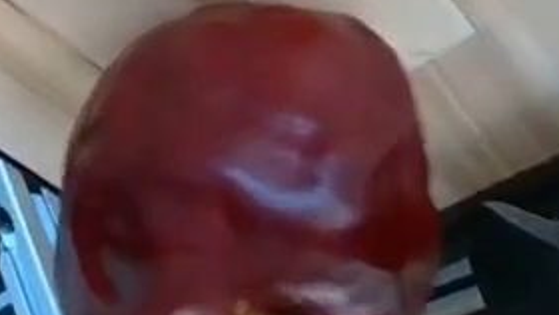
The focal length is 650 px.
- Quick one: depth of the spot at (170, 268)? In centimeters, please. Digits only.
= 10.7
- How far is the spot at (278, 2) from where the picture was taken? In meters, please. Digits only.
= 0.157
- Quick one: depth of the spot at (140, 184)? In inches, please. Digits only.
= 4.2
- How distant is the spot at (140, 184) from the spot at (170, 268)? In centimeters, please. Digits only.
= 1.5
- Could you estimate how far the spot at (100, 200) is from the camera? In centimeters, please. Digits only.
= 11.1
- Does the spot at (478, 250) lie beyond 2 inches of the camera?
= Yes.
